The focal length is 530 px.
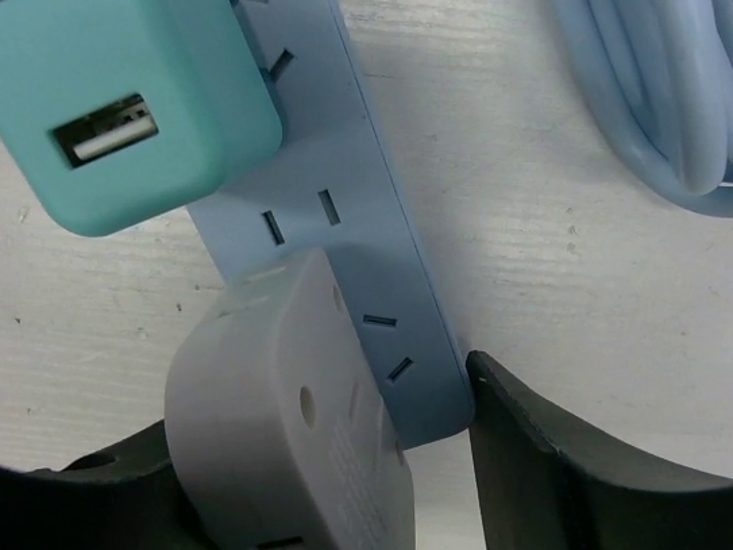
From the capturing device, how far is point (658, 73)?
112 millimetres

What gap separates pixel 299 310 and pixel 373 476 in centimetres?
3.7

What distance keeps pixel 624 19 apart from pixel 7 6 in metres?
0.11

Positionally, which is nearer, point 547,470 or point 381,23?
point 547,470

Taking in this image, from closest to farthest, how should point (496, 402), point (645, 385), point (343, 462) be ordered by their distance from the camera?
1. point (343, 462)
2. point (496, 402)
3. point (645, 385)

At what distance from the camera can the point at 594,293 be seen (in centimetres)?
14.6

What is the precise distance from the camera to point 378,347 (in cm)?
12.1

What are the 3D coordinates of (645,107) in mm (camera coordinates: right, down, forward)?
(64, -38, 120)

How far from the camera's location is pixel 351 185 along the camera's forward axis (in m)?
0.11

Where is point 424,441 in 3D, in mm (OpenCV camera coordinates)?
(14, 41, 130)

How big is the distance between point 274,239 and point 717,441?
0.505 ft

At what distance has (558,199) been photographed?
0.448 ft

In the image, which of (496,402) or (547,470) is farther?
(496,402)

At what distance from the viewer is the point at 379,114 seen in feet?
0.43

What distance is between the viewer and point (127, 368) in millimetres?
155

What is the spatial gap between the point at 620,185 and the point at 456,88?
0.05m

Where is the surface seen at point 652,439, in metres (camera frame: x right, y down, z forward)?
(0.091, 0.053, 0.163)

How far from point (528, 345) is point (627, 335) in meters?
0.03

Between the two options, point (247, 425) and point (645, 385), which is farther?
point (645, 385)

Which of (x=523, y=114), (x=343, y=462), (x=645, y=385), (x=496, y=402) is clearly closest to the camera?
(x=343, y=462)

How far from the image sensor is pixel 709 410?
0.16m

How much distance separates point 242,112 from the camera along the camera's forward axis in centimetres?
7.7
